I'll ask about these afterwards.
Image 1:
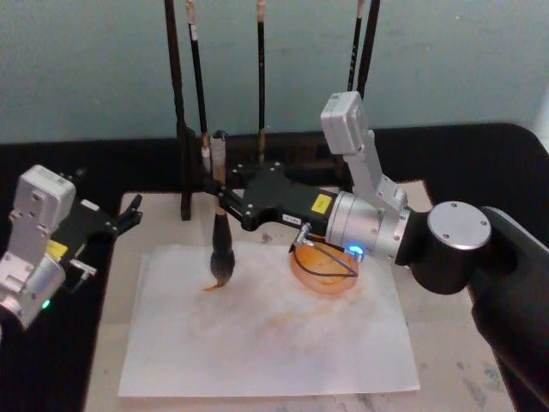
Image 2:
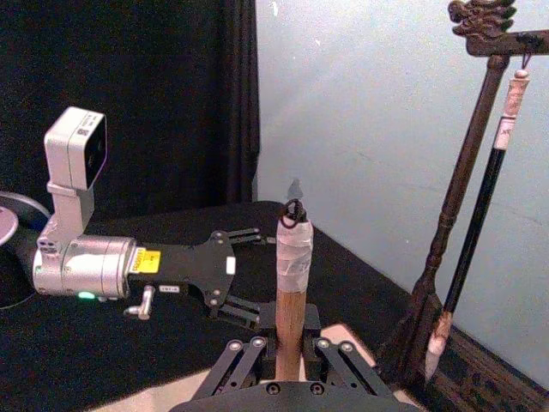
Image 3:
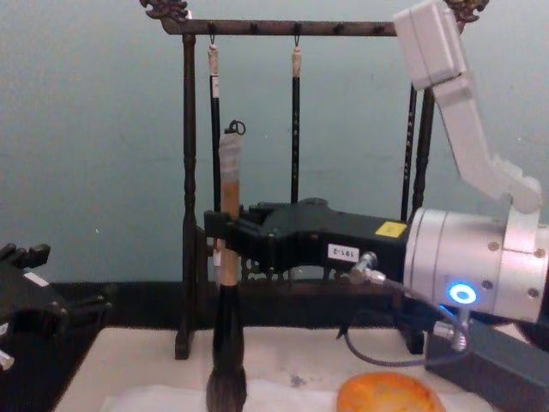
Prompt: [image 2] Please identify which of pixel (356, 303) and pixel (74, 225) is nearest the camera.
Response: Pixel (74, 225) sits closer.

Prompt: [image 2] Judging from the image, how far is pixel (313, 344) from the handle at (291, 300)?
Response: roughly 2.1 cm

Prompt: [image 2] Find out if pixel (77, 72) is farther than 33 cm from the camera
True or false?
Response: True.

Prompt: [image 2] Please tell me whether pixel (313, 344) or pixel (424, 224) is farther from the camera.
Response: Pixel (424, 224) is more distant.

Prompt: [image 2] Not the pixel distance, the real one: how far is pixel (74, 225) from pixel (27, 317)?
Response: approx 26.8 cm

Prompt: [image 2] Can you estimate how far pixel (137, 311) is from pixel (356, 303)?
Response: Straight line: 32.3 cm.

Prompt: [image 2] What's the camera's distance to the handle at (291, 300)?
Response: Estimated at 13.1 cm.

